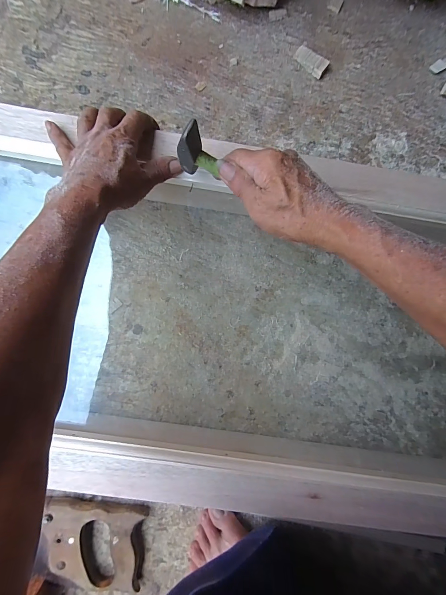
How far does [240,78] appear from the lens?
0.478 meters

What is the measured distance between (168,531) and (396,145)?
2.376ft

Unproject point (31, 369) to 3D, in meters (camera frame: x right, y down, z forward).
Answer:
(-0.123, 0.046, 0.182)

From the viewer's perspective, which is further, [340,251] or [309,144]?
[309,144]

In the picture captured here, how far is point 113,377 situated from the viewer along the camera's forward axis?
0.440m

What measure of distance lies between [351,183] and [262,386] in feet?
1.027

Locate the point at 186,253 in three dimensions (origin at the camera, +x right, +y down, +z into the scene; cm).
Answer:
(-5.8, -7.1, 45.3)

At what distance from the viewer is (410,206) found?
1.166ft

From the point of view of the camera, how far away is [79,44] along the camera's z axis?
471 mm

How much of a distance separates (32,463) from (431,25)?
825mm

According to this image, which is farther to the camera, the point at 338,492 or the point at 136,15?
the point at 136,15

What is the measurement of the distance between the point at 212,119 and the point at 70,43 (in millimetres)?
267

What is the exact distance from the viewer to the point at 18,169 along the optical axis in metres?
0.366

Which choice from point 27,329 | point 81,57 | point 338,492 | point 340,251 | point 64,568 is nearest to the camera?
point 27,329

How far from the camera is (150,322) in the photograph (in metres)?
0.445

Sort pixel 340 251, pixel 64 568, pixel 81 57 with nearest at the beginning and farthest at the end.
1. pixel 340 251
2. pixel 64 568
3. pixel 81 57

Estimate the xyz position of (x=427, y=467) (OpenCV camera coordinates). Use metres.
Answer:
(0.267, 0.223, 0.369)

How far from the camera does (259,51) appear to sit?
0.485m

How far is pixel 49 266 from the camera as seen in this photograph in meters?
0.209

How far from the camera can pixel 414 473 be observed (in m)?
0.359

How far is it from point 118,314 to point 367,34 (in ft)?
2.112

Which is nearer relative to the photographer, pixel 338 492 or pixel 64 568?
pixel 338 492

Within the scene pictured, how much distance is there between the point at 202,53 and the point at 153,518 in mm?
754
